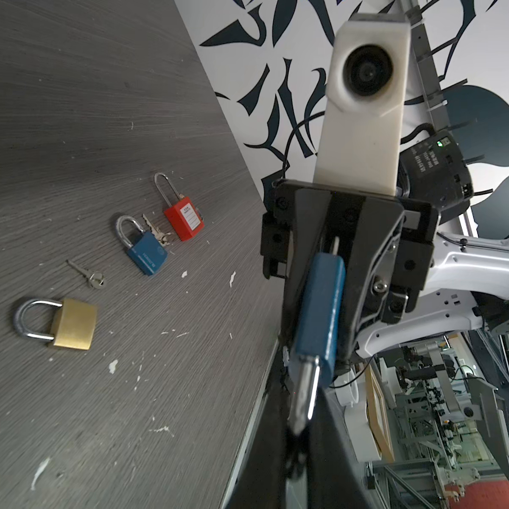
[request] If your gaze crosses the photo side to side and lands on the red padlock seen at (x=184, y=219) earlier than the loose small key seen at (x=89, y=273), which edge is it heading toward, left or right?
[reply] left
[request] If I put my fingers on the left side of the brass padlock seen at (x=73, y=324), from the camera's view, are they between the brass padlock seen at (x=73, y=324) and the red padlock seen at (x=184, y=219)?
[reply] no
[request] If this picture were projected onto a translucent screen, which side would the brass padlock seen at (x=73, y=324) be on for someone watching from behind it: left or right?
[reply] right
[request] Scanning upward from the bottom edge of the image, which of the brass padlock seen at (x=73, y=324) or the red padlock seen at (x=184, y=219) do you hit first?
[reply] the brass padlock
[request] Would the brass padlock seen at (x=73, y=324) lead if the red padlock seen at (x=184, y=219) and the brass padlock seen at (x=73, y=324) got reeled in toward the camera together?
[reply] yes
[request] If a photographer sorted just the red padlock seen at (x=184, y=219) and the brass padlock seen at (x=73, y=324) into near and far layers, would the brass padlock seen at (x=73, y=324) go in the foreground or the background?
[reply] the foreground
